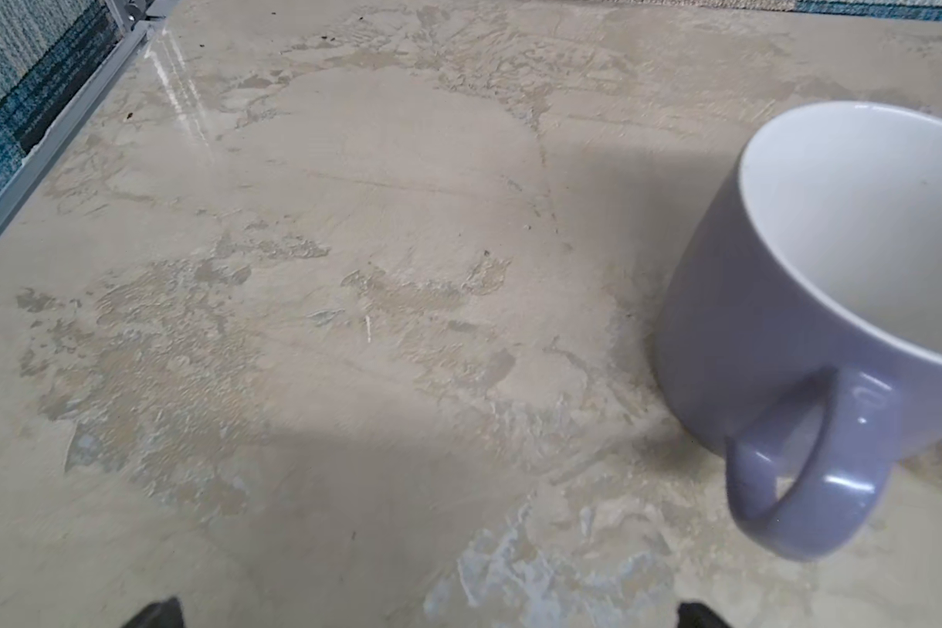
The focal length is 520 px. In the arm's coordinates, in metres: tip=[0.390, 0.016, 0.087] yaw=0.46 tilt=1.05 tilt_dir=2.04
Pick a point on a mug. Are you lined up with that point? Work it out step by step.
Mug: at (902, 283)
Where the gripper would land if lowered straight down: (426, 612)
Error right in the image ≈ 0.162 m
Error up in the image ≈ 0.086 m
Image right, in the arm's axes = (cos(yaw), sin(yaw)) = (cos(0.46), sin(0.46)) = (0.896, 0.444)
Image up, in the arm's axes = (-sin(yaw), cos(yaw)) = (-0.444, 0.896)
Move = error right * image right + error up * image up = 0.162 * (0.896, 0.444) + 0.086 * (-0.444, 0.896) = (0.107, 0.149) m
New position = tip + move = (0.390, 0.016) + (0.107, 0.149) = (0.497, 0.165) m
Distance to move = sqrt(0.107^2 + 0.149^2) = 0.183 m
Lined up (within 0.02 m)? 0.183 >= 0.02, so no
